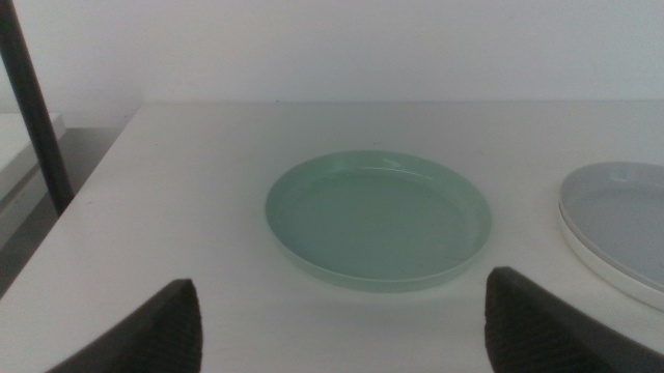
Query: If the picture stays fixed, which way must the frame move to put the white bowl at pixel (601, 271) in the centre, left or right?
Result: right
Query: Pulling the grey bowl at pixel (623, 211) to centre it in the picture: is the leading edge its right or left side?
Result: left
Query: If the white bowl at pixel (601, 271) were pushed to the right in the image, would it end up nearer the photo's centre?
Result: no
